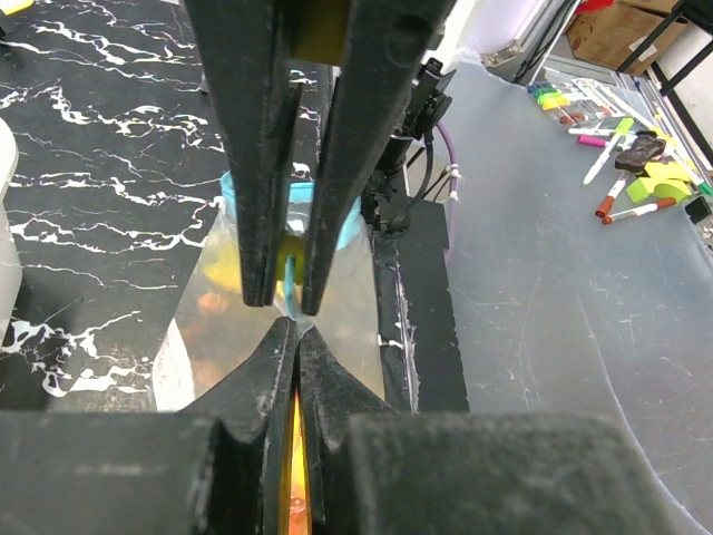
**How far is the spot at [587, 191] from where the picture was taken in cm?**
67.5

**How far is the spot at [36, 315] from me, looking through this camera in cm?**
35.4

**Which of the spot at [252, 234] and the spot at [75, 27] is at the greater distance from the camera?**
spot at [75, 27]

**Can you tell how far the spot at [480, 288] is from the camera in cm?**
52.0

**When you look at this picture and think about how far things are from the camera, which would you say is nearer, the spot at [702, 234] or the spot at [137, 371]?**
spot at [137, 371]

